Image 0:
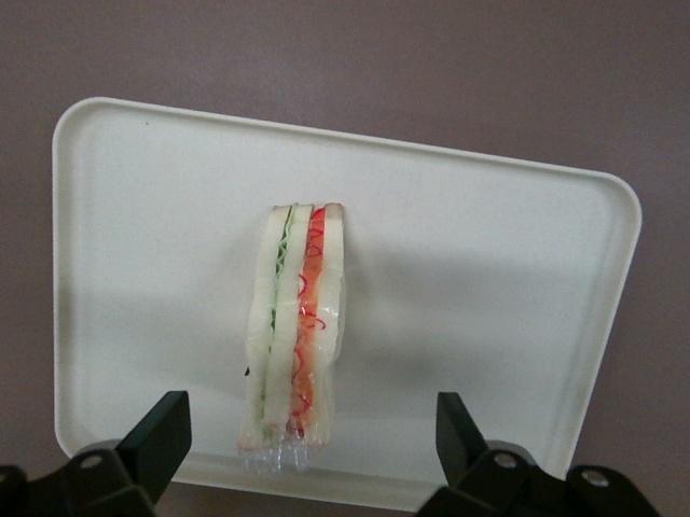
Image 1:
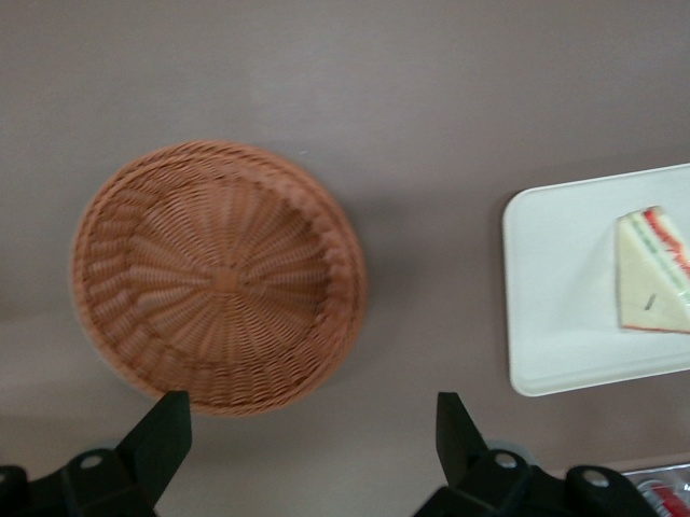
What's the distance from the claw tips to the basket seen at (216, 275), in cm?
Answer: about 32.6 centimetres
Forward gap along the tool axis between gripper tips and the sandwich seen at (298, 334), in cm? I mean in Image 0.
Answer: about 5.5 centimetres
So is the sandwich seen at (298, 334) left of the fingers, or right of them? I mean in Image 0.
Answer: left
